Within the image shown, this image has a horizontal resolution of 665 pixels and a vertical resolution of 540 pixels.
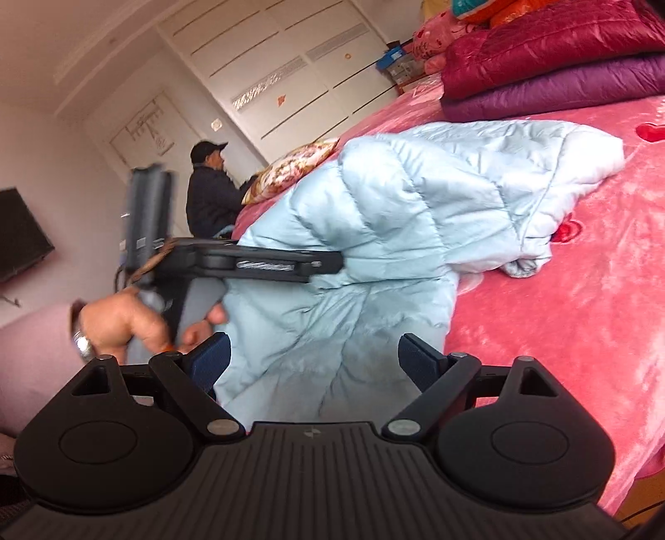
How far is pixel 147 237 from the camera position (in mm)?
220

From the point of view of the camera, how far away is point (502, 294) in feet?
0.63

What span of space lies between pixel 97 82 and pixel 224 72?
138.6cm

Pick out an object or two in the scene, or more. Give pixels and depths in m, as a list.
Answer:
- cap (205, 151): 1.731 m

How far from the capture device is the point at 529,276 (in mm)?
184

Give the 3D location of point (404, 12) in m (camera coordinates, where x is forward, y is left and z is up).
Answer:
(1.827, -0.696, 2.105)

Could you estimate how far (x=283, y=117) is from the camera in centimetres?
242.3

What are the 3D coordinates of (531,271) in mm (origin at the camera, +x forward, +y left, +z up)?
(184, -152, -3)

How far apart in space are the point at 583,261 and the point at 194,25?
3121mm

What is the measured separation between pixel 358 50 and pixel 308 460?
3120mm

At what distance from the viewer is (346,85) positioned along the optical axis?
2.45 m

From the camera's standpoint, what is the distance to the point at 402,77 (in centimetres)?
222.5

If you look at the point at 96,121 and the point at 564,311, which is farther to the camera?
the point at 96,121

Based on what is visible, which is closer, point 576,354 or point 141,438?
point 141,438

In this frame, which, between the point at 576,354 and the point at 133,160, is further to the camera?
the point at 133,160

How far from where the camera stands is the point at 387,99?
2.56m

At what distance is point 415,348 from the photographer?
0.11 metres

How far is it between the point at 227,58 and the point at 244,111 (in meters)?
0.55
